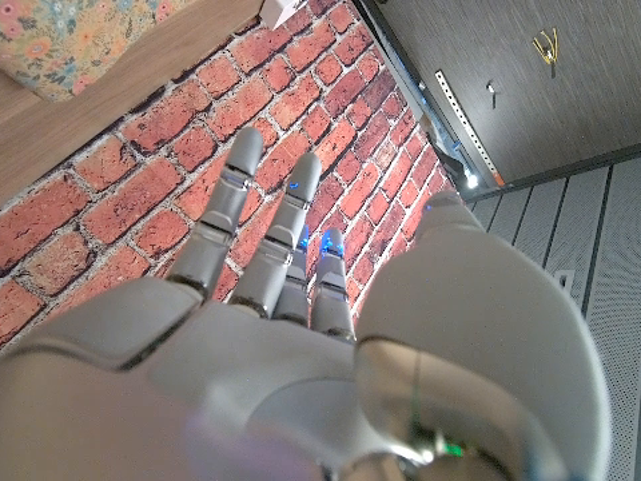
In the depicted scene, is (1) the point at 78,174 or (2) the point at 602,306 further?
(2) the point at 602,306

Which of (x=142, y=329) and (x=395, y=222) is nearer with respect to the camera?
(x=142, y=329)

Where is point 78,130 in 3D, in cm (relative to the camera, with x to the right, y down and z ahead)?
(-37.8, -15.8, 46.8)

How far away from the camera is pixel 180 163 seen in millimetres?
592

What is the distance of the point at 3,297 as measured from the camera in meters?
0.437

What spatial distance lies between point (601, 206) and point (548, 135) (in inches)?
19.60

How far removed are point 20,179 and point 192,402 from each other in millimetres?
577

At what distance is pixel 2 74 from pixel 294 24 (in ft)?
2.186

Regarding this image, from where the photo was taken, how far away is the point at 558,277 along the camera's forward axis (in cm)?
148.9

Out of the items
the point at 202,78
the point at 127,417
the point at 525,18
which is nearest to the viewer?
the point at 127,417

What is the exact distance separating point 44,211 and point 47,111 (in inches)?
6.68

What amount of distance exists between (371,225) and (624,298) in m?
1.198

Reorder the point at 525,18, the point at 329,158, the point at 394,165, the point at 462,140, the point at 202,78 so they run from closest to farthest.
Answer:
the point at 202,78
the point at 329,158
the point at 394,165
the point at 525,18
the point at 462,140

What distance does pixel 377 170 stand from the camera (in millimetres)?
890

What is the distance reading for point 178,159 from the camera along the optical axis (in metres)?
0.590

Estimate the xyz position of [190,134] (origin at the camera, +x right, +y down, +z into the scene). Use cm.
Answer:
(-26.4, -19.8, 60.9)

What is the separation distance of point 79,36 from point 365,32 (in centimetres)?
83.6

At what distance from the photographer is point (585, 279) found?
138.8 cm

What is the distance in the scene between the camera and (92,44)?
341mm

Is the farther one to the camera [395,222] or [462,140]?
[462,140]

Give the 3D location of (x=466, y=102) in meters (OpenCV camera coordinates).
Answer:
(0.959, -0.834, 1.982)

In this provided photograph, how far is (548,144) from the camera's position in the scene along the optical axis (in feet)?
6.134

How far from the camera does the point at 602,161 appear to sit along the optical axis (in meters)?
1.748
